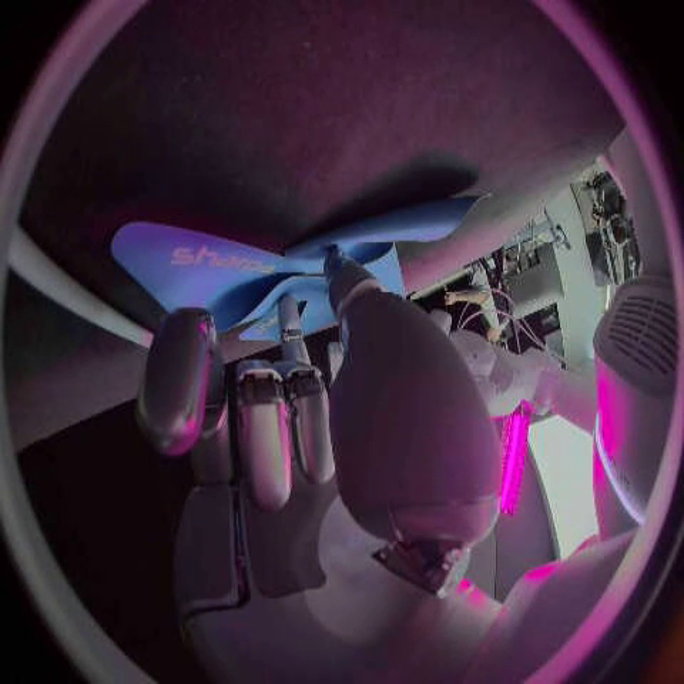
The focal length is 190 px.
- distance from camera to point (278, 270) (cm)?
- That's 11.1 centimetres.
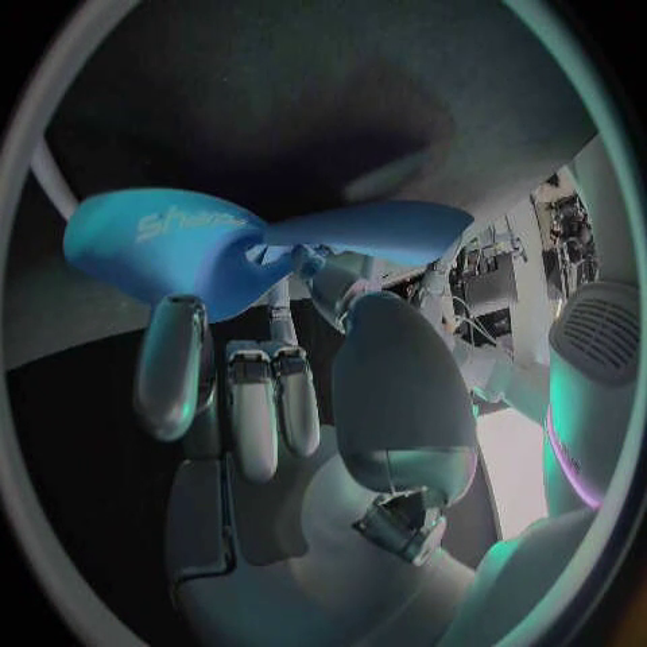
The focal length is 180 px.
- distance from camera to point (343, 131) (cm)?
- That's 7.0 centimetres.
